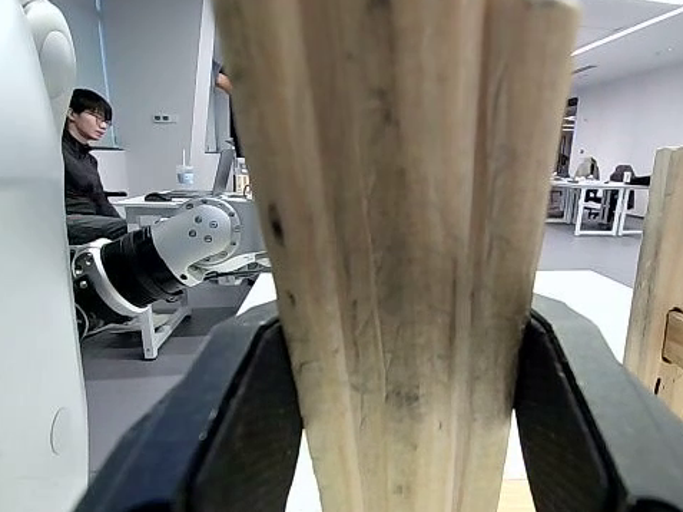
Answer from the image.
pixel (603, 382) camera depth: 57 mm
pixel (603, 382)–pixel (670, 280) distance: 193 mm
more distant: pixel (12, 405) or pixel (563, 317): Pixel (12, 405)
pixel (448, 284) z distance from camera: 69 mm
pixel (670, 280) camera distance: 201 mm
